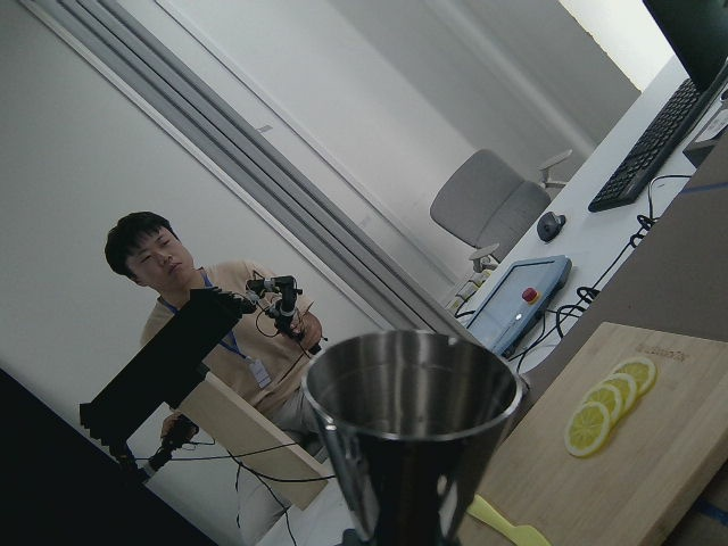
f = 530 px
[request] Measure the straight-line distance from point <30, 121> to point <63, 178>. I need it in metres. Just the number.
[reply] 0.282
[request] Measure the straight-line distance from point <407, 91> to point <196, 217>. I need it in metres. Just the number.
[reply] 1.272
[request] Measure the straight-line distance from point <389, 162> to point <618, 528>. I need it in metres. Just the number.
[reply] 2.455
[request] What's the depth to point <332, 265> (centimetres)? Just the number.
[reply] 65.0
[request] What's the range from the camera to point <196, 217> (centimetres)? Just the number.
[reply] 249.1
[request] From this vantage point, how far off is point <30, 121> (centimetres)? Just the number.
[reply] 232.7
